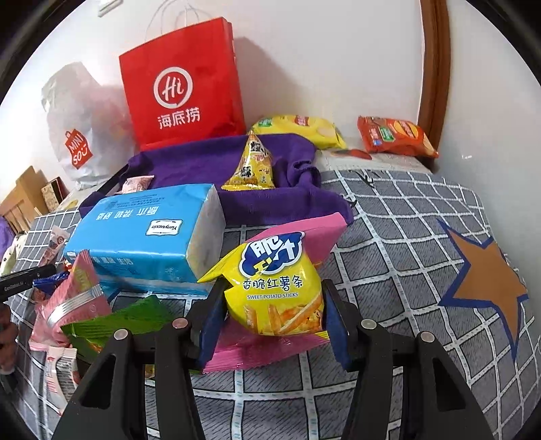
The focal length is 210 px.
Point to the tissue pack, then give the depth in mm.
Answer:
[145, 237], 126 mm

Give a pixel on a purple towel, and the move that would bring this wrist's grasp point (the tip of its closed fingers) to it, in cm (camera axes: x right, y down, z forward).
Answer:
[210,166], offset (-10.9, -14.4, 19.7)

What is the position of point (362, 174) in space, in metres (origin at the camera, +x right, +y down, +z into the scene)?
(0.126, -0.080, 0.274)

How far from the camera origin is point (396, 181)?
0.867ft

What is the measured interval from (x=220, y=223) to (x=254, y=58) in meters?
0.384

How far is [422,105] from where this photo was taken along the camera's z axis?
0.364m

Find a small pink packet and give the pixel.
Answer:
(137,183)

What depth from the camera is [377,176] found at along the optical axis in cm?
27.1

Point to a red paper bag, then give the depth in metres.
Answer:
(183, 95), 0.293 metres

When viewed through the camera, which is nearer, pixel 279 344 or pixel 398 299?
pixel 279 344

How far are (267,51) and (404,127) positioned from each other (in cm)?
34.5

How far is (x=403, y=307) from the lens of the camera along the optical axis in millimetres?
130

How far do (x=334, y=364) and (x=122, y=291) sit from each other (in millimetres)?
191

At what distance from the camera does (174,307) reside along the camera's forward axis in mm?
145

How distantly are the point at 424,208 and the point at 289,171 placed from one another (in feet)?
0.599

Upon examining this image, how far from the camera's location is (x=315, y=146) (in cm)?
33.9

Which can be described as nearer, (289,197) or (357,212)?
(289,197)

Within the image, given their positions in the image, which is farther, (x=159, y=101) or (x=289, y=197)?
(x=159, y=101)

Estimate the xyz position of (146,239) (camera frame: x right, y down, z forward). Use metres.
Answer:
(-0.089, 0.006, 0.125)

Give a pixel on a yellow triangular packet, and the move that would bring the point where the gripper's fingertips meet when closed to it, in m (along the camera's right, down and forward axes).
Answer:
[253, 166], offset (-0.026, -0.113, 0.111)

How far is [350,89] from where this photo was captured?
37.4cm

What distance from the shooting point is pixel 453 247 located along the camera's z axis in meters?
0.168
